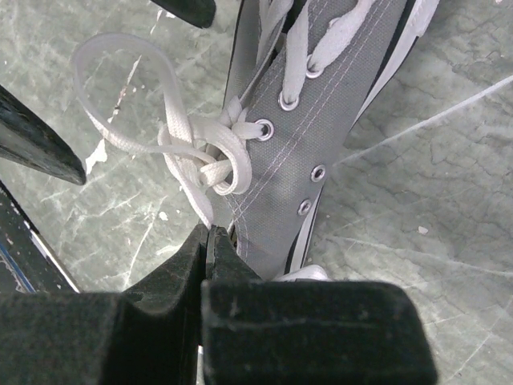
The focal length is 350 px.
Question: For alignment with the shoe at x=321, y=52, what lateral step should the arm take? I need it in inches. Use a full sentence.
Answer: I need to move sideways to line up with the shoe at x=321, y=52, and the move is 1.7 in to the right.

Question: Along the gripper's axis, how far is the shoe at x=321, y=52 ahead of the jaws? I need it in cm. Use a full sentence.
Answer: The approach-axis offset between the TCP and the shoe at x=321, y=52 is 4.8 cm.

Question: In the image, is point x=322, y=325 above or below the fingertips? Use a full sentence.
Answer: In the image, point x=322, y=325 is below the fingertips.

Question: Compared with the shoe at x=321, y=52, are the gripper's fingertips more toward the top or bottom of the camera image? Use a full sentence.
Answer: The gripper's fingertips are closer to the bottom edge than the shoe at x=321, y=52.

